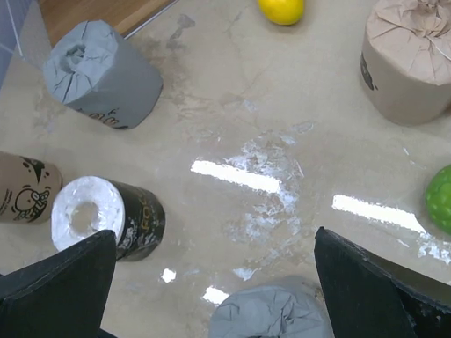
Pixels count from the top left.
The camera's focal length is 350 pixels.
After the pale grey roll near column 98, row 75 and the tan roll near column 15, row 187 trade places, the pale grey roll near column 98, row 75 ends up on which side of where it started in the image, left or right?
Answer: left
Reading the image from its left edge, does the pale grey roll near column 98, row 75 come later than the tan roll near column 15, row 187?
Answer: yes
